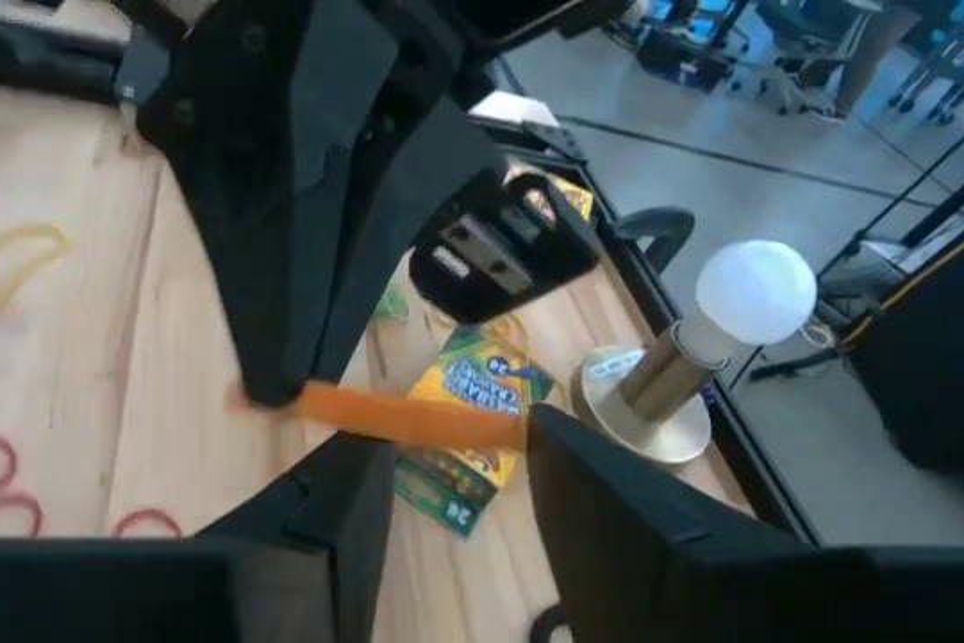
**When listing objects in order starting from the image's right edge, does the white ball lamp seen at (639, 402) come after or before the gripper?
A) before
B) after**
A)

**Would nudging the white ball lamp seen at (639, 402) a little to the left in the camera's view make the gap between the white ball lamp seen at (639, 402) and the gripper smaller or larger?
A) smaller
B) larger**
A)

